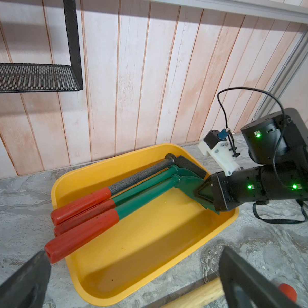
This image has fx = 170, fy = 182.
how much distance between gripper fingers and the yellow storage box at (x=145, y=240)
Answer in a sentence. Distance is 28.5 centimetres.
